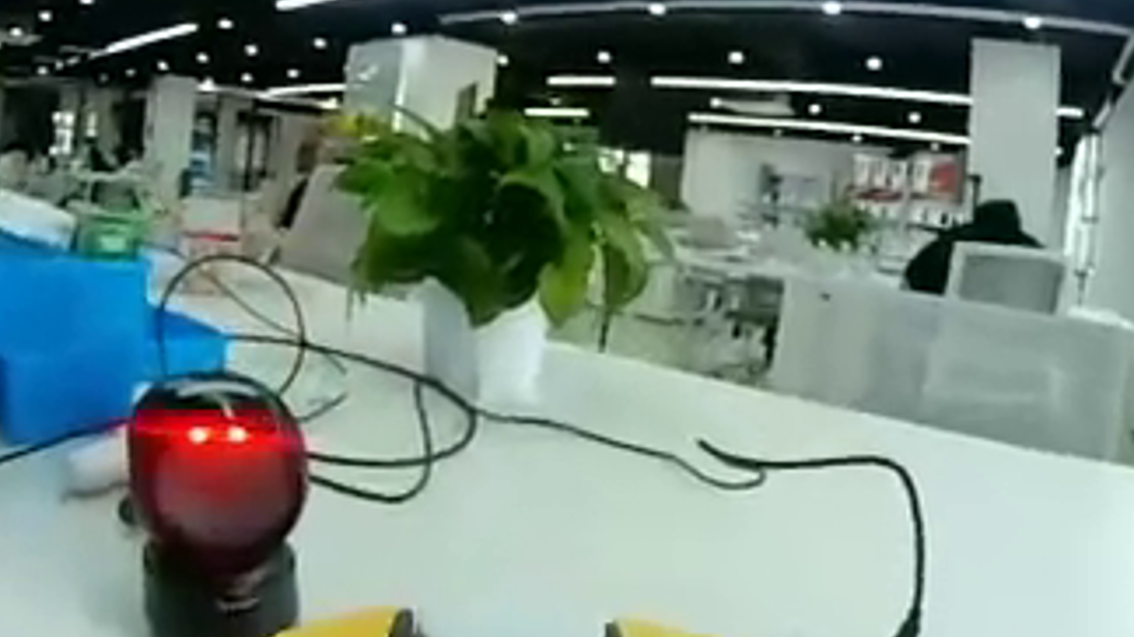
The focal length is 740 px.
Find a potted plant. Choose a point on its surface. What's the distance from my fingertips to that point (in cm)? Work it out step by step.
Where the fingertips would meet: pixel (594, 568), depth: about 12.8 cm
Potted plant: pixel (495, 208), depth: about 71.9 cm
Forward = object depth - fingertip depth = 71.9 - 12.8 = 59.1 cm
Right of the fingertips: about -4.8 cm
Down from the fingertips: about -11.2 cm
Distance = sqrt(forward^2 + right^2 + down^2) = sqrt(59.1^2 + (-4.8)^2 + (-11.2)^2) = 60.3 cm
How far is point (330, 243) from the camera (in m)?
1.814
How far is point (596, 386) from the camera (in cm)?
91.6
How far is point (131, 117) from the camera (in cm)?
505.6
